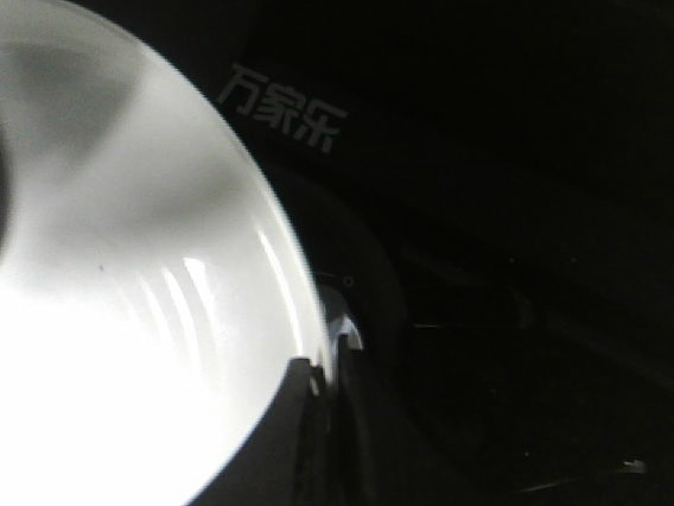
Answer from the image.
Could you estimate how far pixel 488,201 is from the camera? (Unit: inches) Roughly 6.9 in
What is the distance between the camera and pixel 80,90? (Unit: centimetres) Roughly 13.2 cm
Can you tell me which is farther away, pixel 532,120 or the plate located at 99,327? Pixel 532,120
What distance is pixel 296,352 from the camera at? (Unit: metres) Roughly 0.135 m
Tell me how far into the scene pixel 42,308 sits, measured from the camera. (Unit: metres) Roughly 0.148 m
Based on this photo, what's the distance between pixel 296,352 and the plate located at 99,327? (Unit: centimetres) Roughly 5.2 cm
